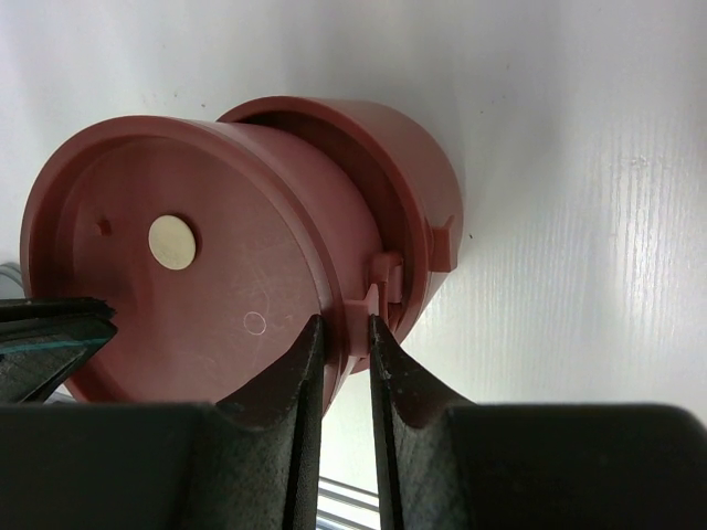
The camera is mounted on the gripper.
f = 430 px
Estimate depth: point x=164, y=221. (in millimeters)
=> 162 mm
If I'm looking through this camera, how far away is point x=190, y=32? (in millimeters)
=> 315 mm
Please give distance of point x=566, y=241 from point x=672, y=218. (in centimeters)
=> 5.2 cm
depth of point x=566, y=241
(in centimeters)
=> 25.1 cm
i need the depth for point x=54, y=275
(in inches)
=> 7.3 in
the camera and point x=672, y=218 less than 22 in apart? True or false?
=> true
